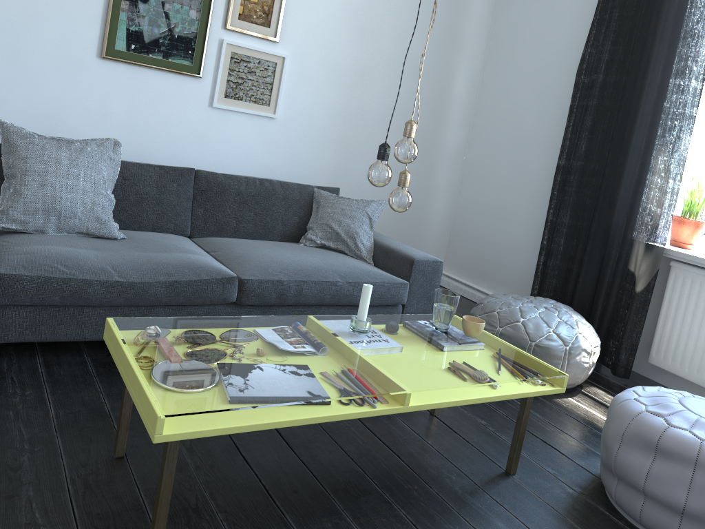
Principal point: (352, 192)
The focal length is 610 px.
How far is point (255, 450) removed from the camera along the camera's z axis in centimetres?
198

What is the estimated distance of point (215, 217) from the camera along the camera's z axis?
3.33 metres

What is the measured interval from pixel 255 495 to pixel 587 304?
8.28 feet

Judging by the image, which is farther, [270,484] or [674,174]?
[674,174]

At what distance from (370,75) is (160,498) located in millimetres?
3213

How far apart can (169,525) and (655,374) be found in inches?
115

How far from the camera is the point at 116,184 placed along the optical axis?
3.04m

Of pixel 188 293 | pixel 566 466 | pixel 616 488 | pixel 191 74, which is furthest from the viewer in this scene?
pixel 191 74

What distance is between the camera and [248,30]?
12.1 ft

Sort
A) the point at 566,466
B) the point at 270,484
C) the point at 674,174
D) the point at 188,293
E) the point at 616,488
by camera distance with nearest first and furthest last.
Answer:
the point at 270,484, the point at 616,488, the point at 566,466, the point at 188,293, the point at 674,174

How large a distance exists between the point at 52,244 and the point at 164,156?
1.14m

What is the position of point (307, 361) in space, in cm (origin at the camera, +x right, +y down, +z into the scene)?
(-81, 304, 1092)

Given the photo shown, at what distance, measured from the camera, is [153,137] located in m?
3.50

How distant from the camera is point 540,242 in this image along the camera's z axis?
13.5 ft

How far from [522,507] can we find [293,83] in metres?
2.76

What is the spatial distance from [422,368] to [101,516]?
9515mm

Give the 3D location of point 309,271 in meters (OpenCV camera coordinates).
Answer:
(-0.21, 0.38, 2.93)

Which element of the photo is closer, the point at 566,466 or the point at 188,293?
the point at 566,466

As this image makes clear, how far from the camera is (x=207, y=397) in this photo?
1037 centimetres

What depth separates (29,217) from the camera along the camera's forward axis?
259 cm

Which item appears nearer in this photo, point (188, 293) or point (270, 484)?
point (270, 484)

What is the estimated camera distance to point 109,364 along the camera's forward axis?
2393mm

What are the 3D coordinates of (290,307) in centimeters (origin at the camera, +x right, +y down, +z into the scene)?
(-29, 54, 285)
